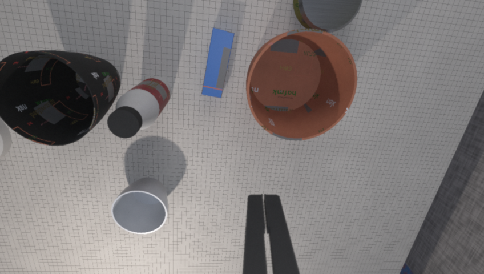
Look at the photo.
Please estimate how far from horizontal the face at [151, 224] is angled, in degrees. 82 degrees
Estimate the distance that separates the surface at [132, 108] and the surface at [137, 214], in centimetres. 25.0 cm
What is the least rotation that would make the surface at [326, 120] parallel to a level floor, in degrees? 86 degrees
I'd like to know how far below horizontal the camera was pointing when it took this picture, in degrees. 67 degrees
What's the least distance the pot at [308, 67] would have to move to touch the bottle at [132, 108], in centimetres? 10.6 cm
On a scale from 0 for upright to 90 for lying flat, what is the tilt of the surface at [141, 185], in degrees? 9 degrees
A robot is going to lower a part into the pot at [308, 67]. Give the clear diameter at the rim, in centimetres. 13.0 cm
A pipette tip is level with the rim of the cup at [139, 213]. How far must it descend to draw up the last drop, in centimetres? 5.7 cm
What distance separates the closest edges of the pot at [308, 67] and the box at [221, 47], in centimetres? 2.9 cm
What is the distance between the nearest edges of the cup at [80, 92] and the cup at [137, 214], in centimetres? 11.6 cm
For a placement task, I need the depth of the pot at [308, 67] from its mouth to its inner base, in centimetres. 8.5 cm
